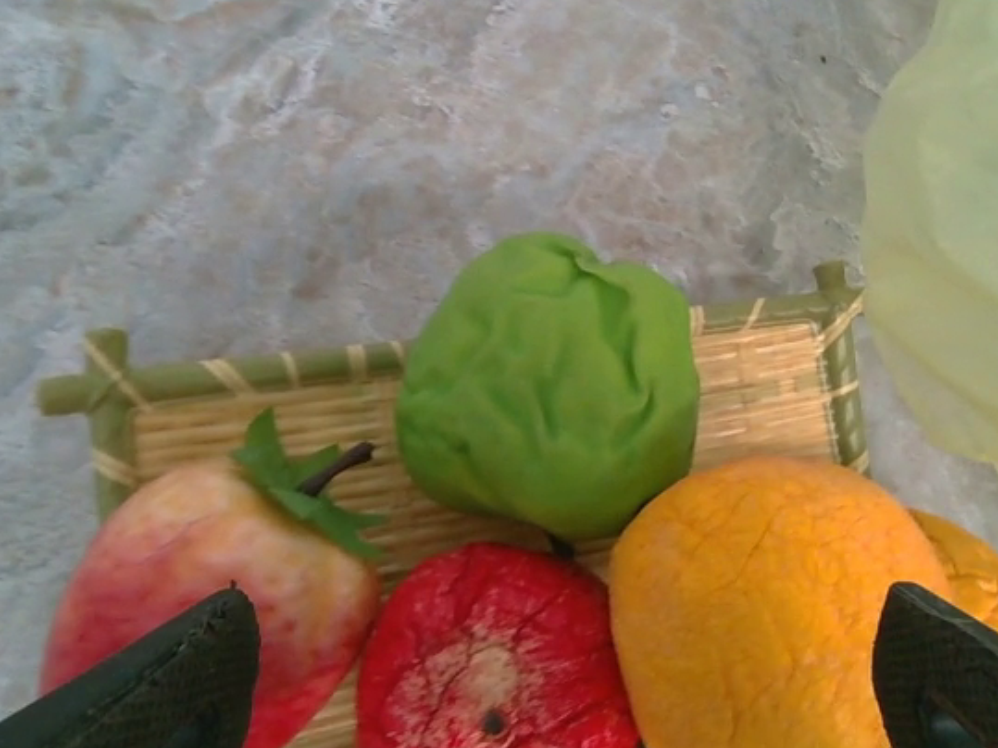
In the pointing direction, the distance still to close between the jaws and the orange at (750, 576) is 2.1 cm.
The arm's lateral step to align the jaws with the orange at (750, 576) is 3.0 cm right.
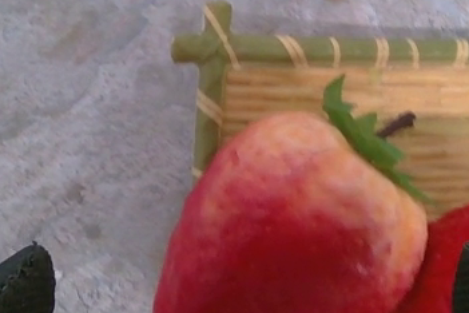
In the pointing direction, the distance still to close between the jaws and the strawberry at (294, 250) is 1.5 cm.
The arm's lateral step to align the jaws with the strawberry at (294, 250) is 0.9 cm right.
